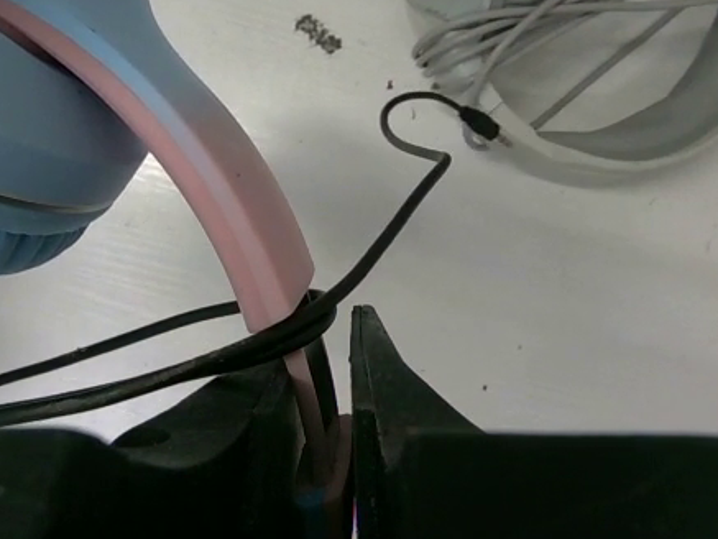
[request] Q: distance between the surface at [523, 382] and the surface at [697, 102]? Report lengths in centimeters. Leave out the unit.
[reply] 17.0
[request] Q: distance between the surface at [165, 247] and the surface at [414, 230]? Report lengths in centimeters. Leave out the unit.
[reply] 14.2
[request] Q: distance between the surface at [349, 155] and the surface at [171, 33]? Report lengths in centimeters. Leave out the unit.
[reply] 12.3
